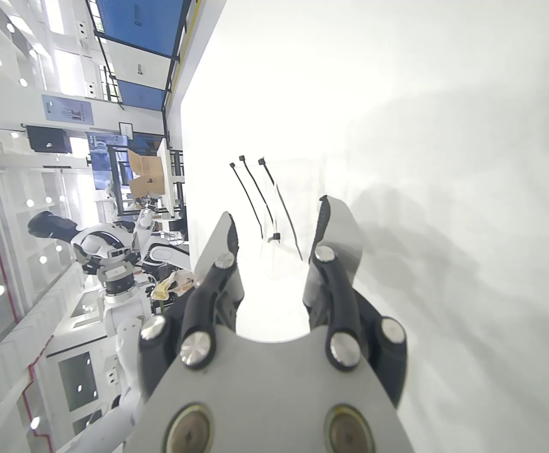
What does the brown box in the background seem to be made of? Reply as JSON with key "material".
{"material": "cardboard"}
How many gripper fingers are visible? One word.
Two
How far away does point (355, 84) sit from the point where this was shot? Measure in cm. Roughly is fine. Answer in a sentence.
It's roughly 12 centimetres from the lens.
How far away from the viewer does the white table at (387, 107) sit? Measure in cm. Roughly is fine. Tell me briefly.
Maybe 11 centimetres.
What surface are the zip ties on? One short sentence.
They are on a plain white surface.
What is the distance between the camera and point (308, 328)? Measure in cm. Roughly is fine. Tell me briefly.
19 centimetres from the camera.
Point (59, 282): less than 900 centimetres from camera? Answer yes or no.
Yes.
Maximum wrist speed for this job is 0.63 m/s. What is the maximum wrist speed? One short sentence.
The maximum wrist speed is 0.63 m/s.
